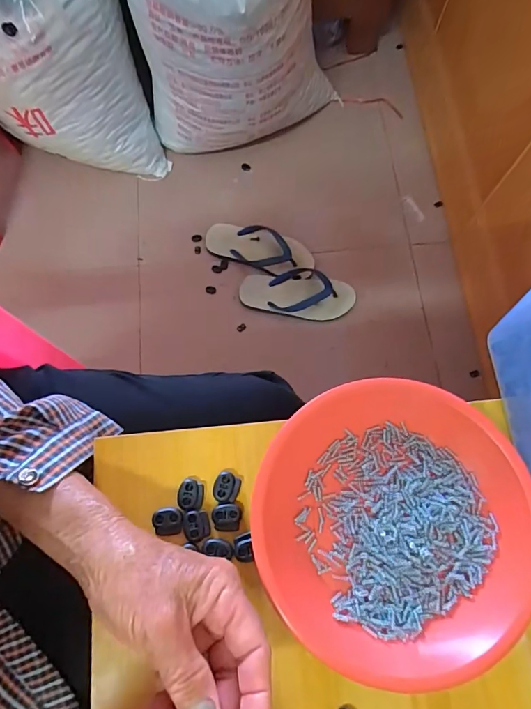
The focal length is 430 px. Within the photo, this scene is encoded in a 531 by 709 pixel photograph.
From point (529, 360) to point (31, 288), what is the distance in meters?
1.116

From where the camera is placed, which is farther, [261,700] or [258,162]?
[258,162]

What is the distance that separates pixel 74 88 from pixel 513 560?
0.939m

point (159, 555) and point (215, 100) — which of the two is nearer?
point (159, 555)

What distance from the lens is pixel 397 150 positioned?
1011 millimetres

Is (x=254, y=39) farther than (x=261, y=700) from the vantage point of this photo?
Yes

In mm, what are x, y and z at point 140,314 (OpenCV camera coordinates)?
(-260, -82, 890)

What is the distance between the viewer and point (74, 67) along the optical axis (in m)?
0.756

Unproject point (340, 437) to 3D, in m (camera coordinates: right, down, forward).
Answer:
(0.058, 0.064, 0.327)

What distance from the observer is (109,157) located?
91.3 cm

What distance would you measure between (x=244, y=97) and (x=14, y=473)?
777 mm

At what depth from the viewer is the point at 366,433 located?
0.331m

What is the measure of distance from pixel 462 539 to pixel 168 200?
92.6 centimetres

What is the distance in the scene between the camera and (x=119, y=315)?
892 mm

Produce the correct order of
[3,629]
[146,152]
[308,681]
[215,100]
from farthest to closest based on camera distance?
[146,152] → [215,100] → [3,629] → [308,681]

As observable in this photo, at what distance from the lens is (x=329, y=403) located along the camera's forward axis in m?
0.315

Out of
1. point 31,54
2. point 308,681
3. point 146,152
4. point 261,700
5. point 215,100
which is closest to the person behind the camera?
point 261,700

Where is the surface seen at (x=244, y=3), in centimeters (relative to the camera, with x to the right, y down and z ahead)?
(-3.1, -51.8, 65.1)

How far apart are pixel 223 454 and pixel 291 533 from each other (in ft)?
0.251

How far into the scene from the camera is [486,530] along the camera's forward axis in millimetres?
305

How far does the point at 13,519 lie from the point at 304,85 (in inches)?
37.32

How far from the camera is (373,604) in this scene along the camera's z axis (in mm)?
289

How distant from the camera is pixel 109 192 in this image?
0.993 m
